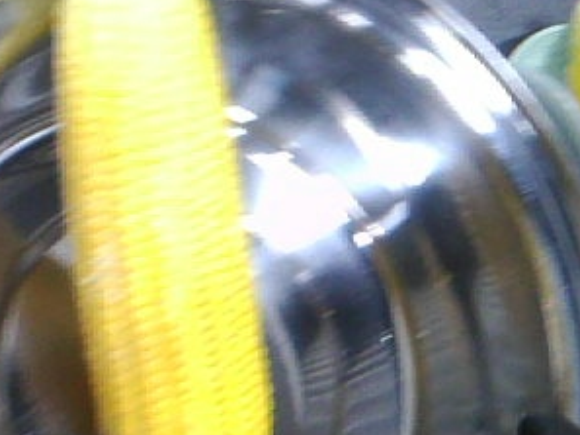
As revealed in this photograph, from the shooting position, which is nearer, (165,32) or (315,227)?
(165,32)

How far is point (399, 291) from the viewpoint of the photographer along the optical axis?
368 mm

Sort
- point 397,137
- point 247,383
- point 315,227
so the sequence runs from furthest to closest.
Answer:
point 315,227 → point 397,137 → point 247,383

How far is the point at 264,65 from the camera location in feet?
1.104

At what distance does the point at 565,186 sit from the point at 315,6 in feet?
0.338

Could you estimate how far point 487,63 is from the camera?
33.3cm

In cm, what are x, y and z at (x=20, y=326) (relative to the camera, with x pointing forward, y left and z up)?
(32.5, 9.0, -3.7)

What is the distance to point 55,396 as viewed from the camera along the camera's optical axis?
1.049ft

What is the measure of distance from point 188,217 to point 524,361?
140 millimetres

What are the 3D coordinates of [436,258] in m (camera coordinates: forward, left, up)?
(0.351, -0.053, -0.015)

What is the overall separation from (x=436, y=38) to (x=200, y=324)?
132mm

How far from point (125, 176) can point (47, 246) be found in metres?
0.107

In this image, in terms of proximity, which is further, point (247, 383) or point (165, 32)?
point (247, 383)

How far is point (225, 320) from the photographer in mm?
268

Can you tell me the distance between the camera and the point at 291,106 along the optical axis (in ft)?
1.149

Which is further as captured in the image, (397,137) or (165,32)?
(397,137)

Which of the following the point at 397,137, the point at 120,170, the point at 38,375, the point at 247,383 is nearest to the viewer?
the point at 120,170

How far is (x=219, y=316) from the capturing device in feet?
0.873

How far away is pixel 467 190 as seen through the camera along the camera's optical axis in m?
0.335

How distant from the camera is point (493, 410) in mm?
344

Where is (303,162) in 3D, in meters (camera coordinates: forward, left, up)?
(0.365, -0.005, 0.020)

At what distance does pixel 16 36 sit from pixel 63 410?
0.423 feet
